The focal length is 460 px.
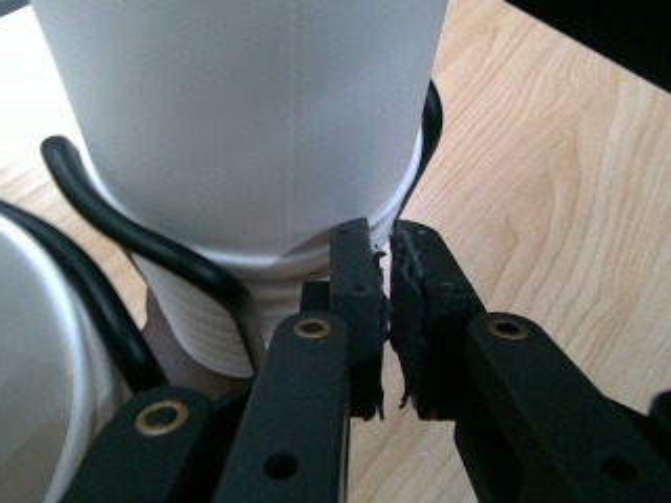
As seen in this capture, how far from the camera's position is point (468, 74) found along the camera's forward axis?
0.332m

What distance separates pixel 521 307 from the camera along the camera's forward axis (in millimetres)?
245

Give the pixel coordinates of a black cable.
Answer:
(116, 225)

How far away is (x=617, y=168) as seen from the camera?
0.305 meters

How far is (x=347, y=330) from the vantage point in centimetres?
7.8

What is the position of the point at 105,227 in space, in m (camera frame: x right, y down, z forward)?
(-0.049, -0.005, 0.097)

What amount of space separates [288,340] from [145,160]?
45 millimetres

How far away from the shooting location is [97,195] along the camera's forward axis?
10.0 cm

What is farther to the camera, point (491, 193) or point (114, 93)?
point (491, 193)

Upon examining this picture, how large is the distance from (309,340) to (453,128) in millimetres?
266

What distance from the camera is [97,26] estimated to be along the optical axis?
68mm

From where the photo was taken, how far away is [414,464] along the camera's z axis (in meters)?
0.200

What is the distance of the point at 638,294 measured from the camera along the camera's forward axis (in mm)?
258

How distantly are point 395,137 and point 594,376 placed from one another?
20.0cm

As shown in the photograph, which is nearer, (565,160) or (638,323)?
(638,323)

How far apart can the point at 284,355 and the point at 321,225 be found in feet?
0.096

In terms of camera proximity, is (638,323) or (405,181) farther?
(638,323)

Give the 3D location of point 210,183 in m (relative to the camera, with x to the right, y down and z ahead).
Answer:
(-0.024, -0.013, 0.087)
